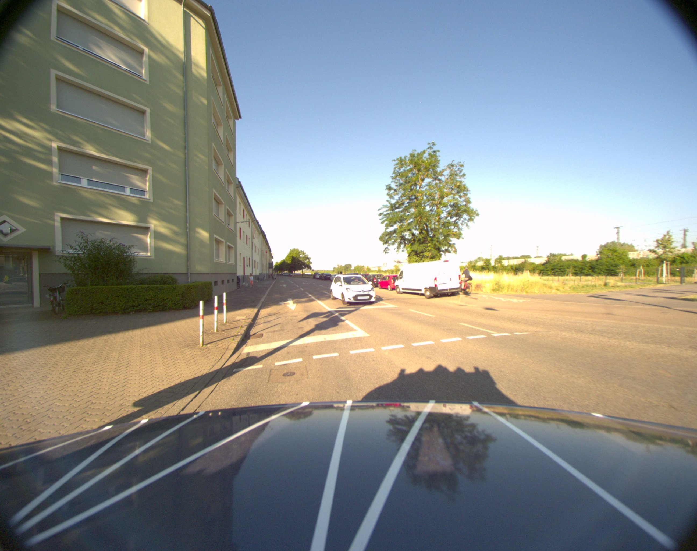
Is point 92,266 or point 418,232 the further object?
point 418,232

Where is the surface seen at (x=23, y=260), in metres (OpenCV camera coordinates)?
(-13.15, -0.73, 9.87)

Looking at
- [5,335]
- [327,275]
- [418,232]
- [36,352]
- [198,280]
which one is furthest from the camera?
[327,275]

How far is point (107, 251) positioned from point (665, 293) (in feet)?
101

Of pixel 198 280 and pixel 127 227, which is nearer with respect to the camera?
pixel 127 227

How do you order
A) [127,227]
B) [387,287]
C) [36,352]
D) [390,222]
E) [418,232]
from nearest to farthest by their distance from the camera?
[36,352]
[127,227]
[387,287]
[418,232]
[390,222]

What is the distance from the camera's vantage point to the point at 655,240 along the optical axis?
26.0 meters

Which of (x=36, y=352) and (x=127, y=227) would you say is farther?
(x=127, y=227)

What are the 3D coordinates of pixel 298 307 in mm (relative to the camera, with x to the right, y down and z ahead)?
(-2523, 1460, 12106)

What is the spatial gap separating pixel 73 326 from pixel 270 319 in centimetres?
594

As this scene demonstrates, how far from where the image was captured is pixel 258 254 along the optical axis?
165 feet

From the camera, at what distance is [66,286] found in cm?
849

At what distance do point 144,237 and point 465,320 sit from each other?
50.4 feet

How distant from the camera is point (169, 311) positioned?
1023 cm

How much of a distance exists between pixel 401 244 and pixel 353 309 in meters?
21.5

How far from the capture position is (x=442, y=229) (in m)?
26.0

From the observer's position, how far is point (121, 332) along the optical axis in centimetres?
728

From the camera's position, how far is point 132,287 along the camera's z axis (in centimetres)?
974

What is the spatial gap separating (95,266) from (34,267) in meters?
2.98

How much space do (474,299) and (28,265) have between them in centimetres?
2133

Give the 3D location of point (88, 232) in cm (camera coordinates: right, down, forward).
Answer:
(-1168, -205, 1092)

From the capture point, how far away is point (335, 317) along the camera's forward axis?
30.0 ft

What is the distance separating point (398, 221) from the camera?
26189 mm
